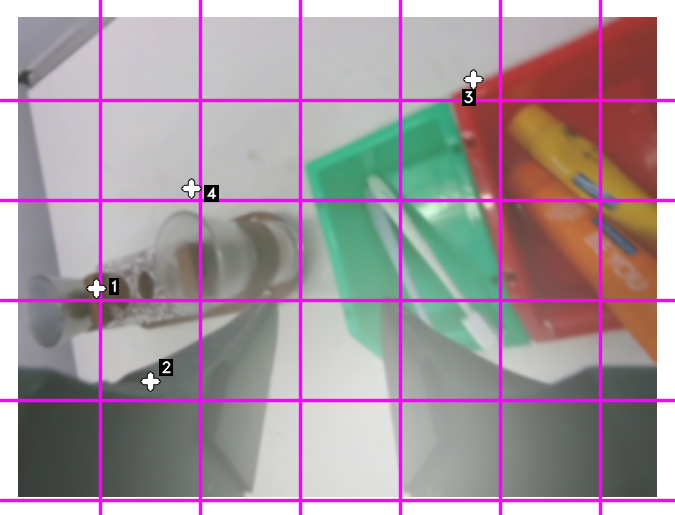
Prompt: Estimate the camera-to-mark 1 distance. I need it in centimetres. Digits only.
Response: 44.4

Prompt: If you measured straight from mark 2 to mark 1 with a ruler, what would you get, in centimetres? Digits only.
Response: 44.6

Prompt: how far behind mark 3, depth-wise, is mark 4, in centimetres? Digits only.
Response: 17.8

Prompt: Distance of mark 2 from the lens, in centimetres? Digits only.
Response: 6.8

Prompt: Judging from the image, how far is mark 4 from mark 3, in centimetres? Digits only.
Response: 35.1

